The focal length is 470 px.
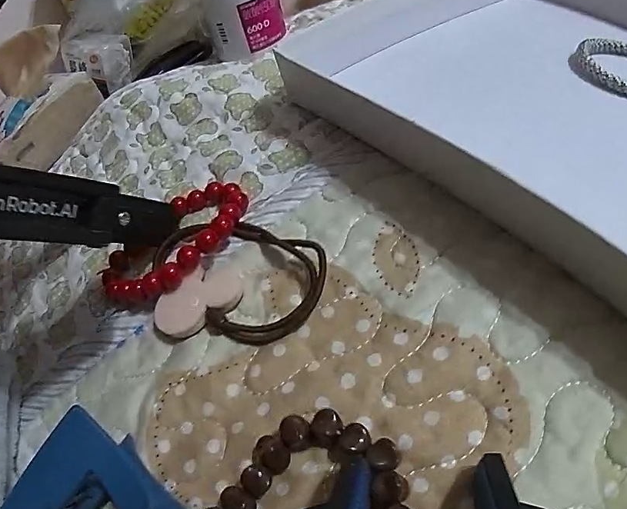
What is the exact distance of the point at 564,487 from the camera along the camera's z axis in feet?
0.33

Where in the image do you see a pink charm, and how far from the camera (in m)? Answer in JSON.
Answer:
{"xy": [221, 288], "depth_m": 0.174}

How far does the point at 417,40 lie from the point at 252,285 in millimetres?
185

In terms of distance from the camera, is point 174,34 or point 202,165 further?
point 174,34

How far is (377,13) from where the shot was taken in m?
0.25

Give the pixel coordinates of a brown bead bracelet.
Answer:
(263, 477)

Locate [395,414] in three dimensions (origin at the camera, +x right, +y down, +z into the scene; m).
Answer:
(0.023, 0.046, 0.130)

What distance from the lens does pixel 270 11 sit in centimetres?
28.7

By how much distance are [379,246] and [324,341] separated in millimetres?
41

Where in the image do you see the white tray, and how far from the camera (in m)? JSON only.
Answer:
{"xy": [409, 36], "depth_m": 0.267}

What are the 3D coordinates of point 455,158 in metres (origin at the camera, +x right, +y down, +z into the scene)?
(0.046, -0.033, 0.151)

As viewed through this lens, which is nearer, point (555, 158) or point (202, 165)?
point (555, 158)

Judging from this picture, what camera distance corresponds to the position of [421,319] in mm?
147

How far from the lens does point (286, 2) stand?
35.6 cm

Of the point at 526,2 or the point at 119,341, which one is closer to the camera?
the point at 119,341

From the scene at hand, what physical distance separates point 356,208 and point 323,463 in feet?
0.32

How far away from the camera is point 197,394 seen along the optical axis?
15.5cm

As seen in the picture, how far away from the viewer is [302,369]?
0.489ft

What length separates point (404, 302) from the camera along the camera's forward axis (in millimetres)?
153

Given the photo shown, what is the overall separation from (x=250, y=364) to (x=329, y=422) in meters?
0.04
